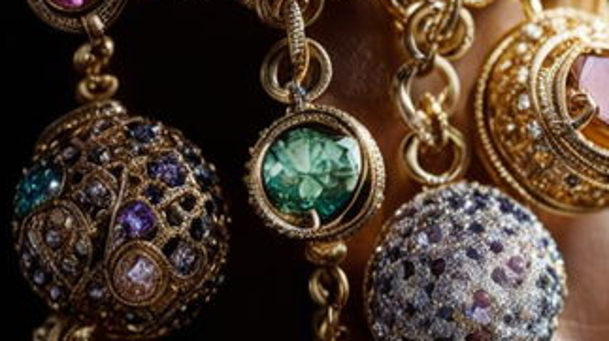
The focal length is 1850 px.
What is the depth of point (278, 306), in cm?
16.6
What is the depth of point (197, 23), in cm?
17.1
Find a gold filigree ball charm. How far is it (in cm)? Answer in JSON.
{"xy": [121, 225], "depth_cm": 15.1}
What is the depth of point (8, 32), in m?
0.184
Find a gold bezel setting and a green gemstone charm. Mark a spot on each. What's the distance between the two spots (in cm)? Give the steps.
Gold bezel setting: pixel (562, 121), depth ≈ 15.9 cm
Green gemstone charm: pixel (313, 174), depth ≈ 15.4 cm
Gap in the image plane ≈ 2.1 cm
Depth gap = 15.9 - 15.4 = 0.5 cm
Distance = √(gap in the image plane² + depth gap²) = √(2.1² + 0.5²) = 2.2 cm
